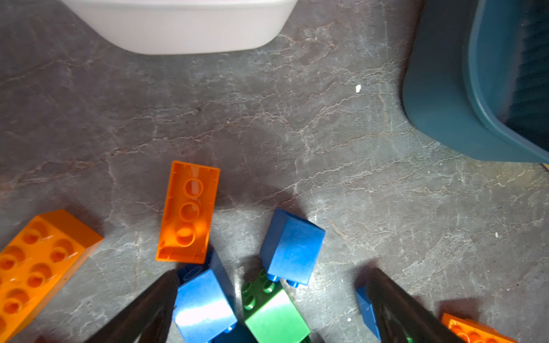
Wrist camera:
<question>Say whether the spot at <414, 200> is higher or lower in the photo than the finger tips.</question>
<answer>higher</answer>
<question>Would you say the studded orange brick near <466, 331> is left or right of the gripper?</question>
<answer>right</answer>
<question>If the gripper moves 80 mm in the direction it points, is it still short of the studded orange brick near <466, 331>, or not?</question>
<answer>no</answer>
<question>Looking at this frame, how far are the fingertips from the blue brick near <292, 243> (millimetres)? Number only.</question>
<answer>44</answer>
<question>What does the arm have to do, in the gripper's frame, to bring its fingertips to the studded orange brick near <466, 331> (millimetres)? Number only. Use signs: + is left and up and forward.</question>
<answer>[-195, -134, 41]</answer>
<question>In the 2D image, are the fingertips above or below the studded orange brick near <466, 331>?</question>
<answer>above</answer>
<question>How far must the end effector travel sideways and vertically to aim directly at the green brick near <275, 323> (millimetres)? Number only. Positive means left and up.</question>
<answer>[-3, -60]</answer>
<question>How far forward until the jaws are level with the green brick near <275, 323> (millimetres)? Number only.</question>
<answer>13</answer>
